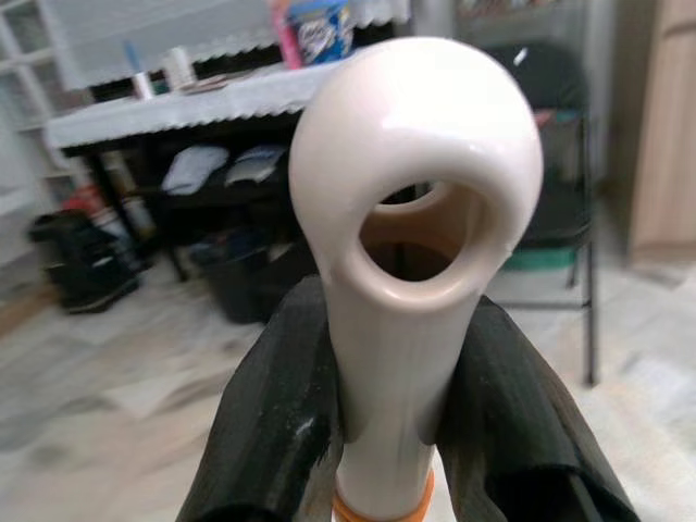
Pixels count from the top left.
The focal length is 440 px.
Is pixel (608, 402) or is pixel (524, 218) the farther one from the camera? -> Pixel (608, 402).
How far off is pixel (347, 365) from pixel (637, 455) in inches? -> About 41.4 in.
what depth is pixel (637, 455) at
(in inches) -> About 34.4 in.
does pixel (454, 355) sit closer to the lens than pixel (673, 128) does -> Yes.
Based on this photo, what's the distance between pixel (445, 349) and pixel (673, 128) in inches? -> About 55.0 in.
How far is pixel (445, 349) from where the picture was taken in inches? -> About 2.5 in.
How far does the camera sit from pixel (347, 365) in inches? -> About 2.6 in.
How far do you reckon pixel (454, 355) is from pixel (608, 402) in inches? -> About 43.1 in.
